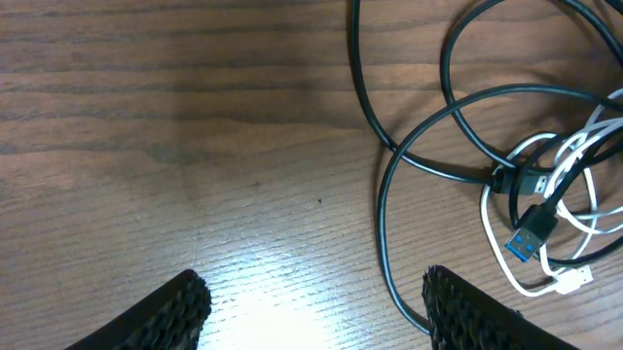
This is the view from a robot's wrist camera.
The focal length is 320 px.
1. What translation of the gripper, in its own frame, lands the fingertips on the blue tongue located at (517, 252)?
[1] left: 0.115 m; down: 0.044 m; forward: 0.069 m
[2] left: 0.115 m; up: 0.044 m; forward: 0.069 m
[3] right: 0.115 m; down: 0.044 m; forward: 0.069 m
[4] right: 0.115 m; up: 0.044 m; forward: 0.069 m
3
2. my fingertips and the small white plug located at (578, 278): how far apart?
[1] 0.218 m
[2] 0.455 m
1
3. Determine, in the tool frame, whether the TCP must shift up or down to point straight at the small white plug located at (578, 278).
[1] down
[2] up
1
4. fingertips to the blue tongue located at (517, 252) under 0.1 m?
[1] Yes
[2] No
2
